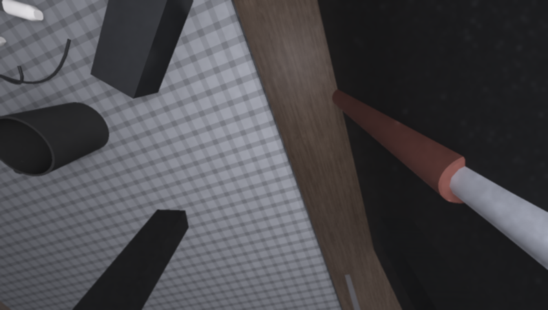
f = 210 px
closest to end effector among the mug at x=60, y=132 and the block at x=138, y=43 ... The block
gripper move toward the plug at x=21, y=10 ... 0.328 meters to the left, 0.129 meters up, 0.220 meters forward
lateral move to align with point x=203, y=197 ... 0.142 meters to the left
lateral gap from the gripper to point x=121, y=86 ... 0.196 meters to the left
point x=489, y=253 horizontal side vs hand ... Right
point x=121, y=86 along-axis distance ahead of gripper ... 0.180 meters
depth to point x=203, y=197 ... 0.391 meters
